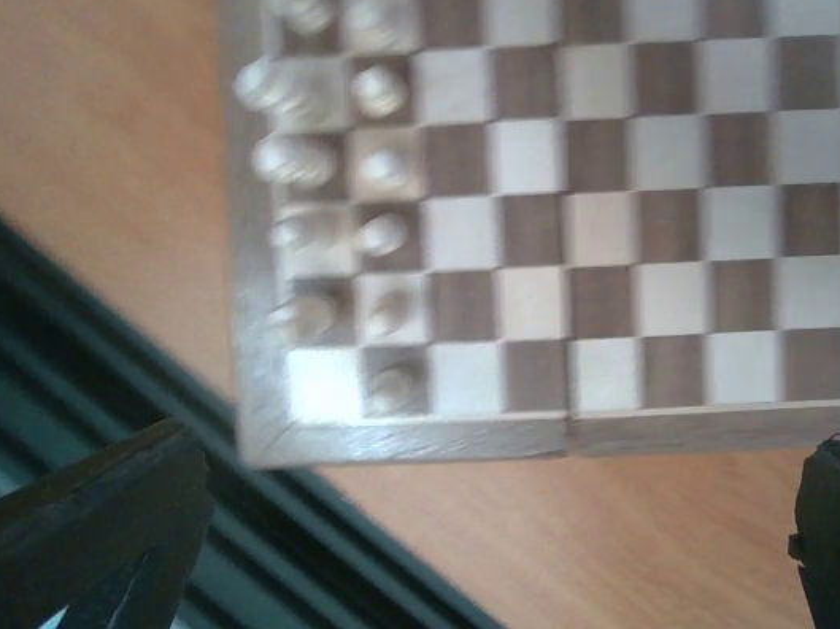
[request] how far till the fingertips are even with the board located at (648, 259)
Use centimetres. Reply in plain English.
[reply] Along the tool axis, the board located at (648, 259) sits beyond the tool tip by 16.3 cm.
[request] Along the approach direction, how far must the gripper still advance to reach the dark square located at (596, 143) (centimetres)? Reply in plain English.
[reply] Along the gripper's pointing direction, the dark square located at (596, 143) lies ahead of the fingertips by 18.2 cm.
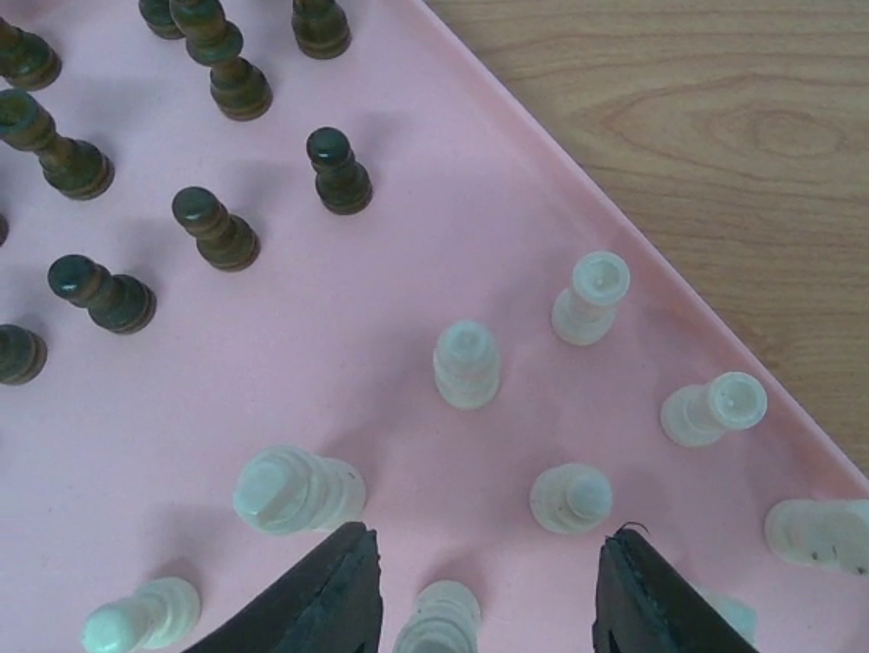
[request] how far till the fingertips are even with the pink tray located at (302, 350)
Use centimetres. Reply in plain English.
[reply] Along the tool axis, the pink tray sits beyond the tool tip by 7.7 cm.
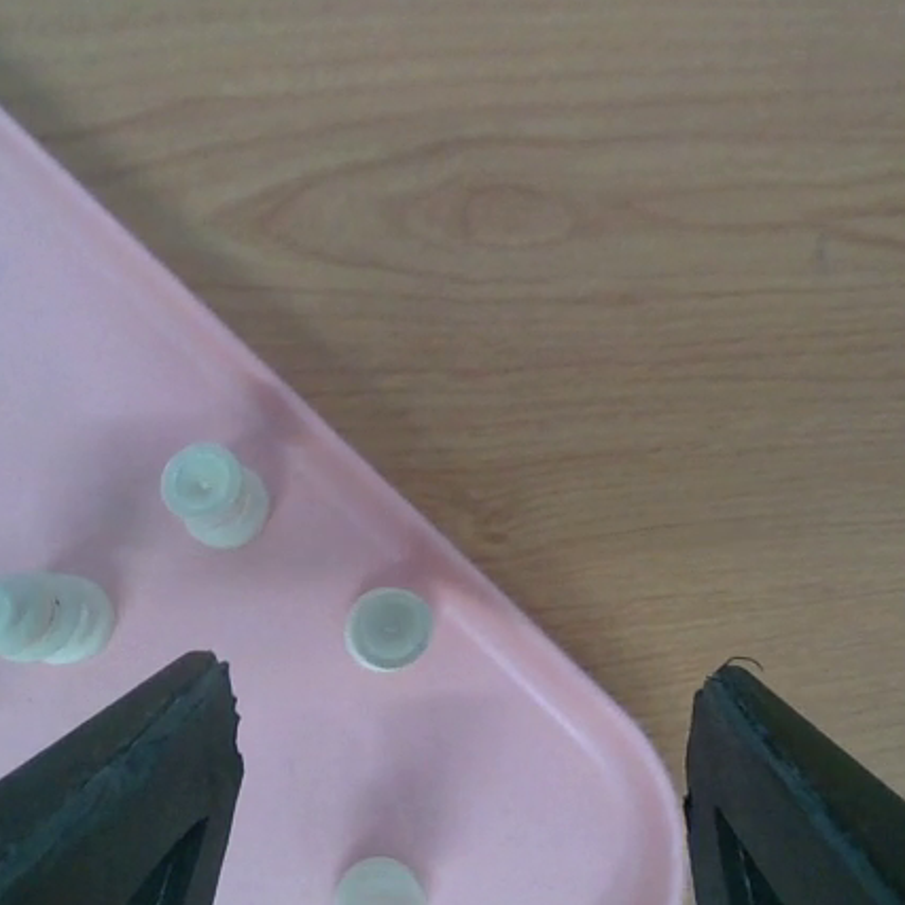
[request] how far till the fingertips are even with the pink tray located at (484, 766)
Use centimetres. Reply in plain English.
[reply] Along the tool axis, the pink tray sits beyond the tool tip by 4.6 cm.
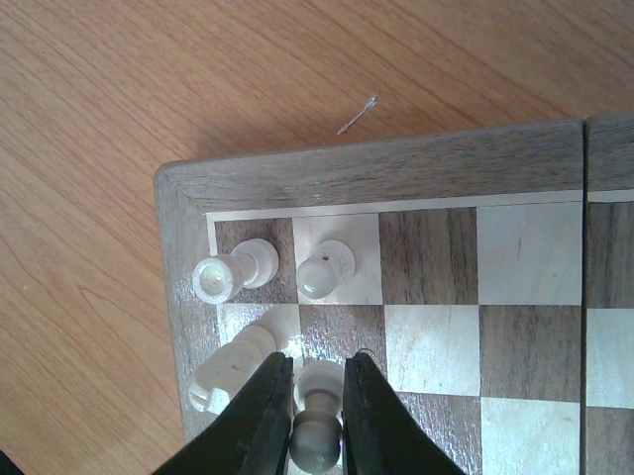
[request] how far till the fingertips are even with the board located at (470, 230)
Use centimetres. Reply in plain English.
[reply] Along the tool axis, the board located at (470, 230) sits beyond the tool tip by 3.7 cm.
